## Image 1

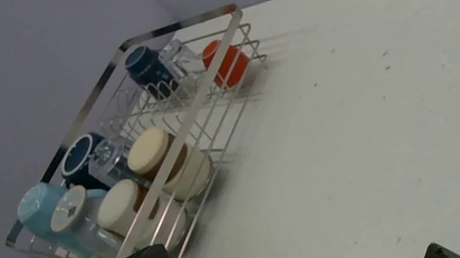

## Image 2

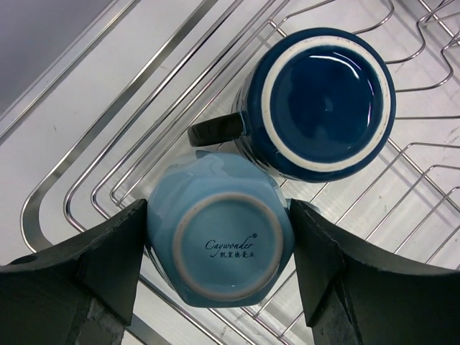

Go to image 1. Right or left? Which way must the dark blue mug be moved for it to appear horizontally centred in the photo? right
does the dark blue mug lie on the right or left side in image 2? right
